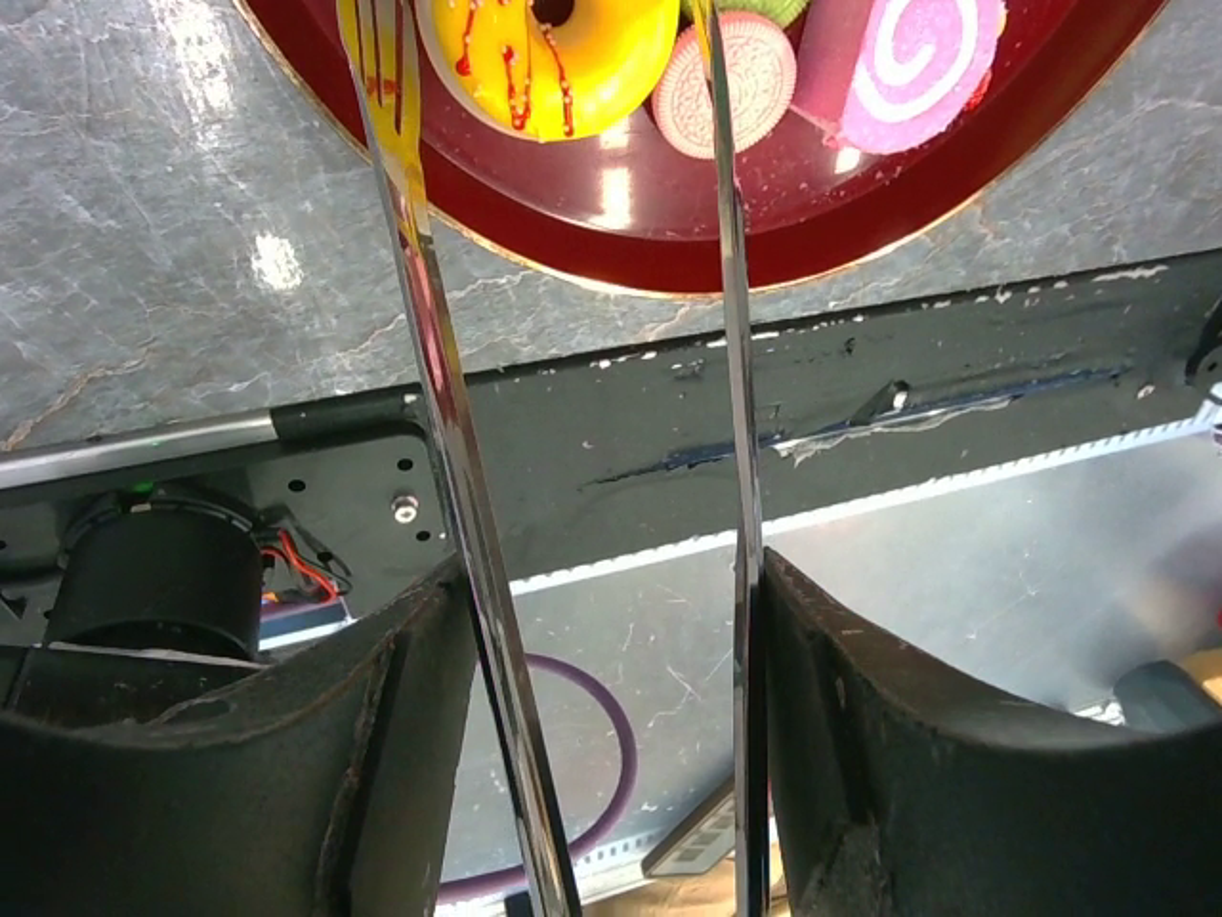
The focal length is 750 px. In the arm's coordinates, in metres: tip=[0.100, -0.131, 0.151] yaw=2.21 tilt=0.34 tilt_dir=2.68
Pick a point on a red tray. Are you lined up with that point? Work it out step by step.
Red tray: pixel (613, 209)
Spot straight below the gripper: (486, 253)
Error right in the picture: about 0.044 m
Error up in the picture: about 0.011 m
Picture right, in the arm's axes = (cos(yaw), sin(yaw)) = (cos(2.21), sin(2.21)) = (-0.597, 0.803)
Picture up, in the arm's axes = (-sin(yaw), cos(yaw)) = (-0.803, -0.597)
Move = error right * picture right + error up * picture up = 0.044 * (-0.597, 0.803) + 0.011 * (-0.803, -0.597) = (-0.035, 0.029) m
Goal = tip + move = (0.100, -0.131) + (-0.035, 0.029) = (0.065, -0.102) m
Length of the move = sqrt((-0.035)^2 + 0.029^2) = 0.045 m
Lined up (within 0.02 m)? 0.045 >= 0.02, so no
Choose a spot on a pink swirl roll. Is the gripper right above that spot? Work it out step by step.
Pink swirl roll: pixel (923, 62)
Spot straight below the gripper: (486, 253)
Error right in the picture: about 0.127 m
Error up in the picture: about 0.059 m
Picture right, in the arm's axes = (cos(yaw), sin(yaw)) = (cos(2.21), sin(2.21)) = (-0.597, 0.803)
Picture up, in the arm's axes = (-sin(yaw), cos(yaw)) = (-0.803, -0.597)
Move = error right * picture right + error up * picture up = 0.127 * (-0.597, 0.803) + 0.059 * (-0.803, -0.597) = (-0.123, 0.067) m
Goal = tip + move = (0.100, -0.131) + (-0.123, 0.067) = (-0.023, -0.064) m
Length of the move = sqrt((-0.123)^2 + 0.067^2) = 0.140 m
Lined up (within 0.02 m)? 0.140 >= 0.02, so no
